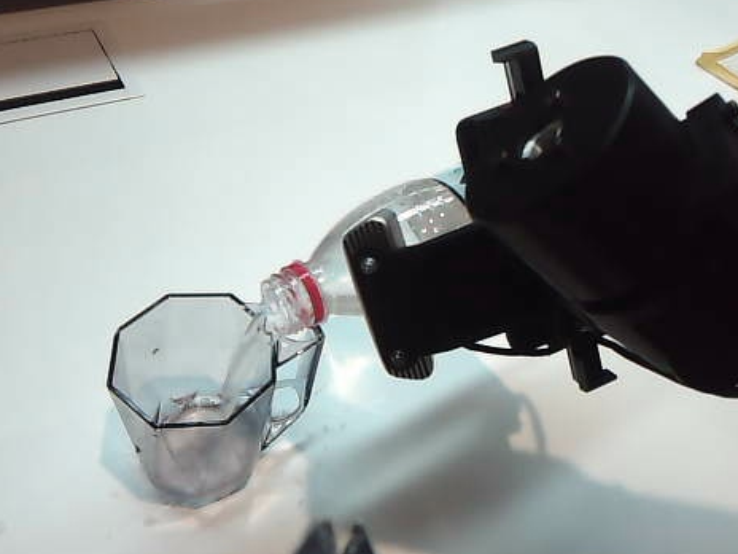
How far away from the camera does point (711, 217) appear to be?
216 millimetres

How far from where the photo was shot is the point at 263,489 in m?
0.430

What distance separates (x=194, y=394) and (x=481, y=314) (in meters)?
0.206

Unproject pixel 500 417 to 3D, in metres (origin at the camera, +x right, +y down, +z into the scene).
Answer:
(0.087, 0.094, 0.478)

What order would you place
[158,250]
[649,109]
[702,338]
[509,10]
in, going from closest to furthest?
[649,109] < [702,338] < [158,250] < [509,10]

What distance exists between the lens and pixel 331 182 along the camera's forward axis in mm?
602

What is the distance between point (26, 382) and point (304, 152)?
11.17 inches

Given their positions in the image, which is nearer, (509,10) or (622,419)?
(622,419)

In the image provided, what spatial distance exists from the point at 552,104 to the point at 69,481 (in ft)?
1.124

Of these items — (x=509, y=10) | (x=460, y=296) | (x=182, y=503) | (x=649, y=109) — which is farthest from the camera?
(x=509, y=10)

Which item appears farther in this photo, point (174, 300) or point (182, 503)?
point (182, 503)

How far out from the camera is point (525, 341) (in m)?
0.343

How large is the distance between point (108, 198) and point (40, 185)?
0.051m

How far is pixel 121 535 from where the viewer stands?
1.330ft

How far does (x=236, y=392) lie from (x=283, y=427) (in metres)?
0.036

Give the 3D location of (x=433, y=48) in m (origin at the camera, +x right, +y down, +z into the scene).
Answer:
(0.068, -0.240, 0.751)

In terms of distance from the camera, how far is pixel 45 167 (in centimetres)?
57.3

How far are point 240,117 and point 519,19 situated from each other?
365 millimetres

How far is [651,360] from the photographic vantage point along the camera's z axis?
10.01 inches

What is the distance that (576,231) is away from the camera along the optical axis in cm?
21.6

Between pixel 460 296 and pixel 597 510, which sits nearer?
pixel 460 296

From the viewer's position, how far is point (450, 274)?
0.312m

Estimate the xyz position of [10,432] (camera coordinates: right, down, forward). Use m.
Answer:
(-0.207, 0.090, 0.435)
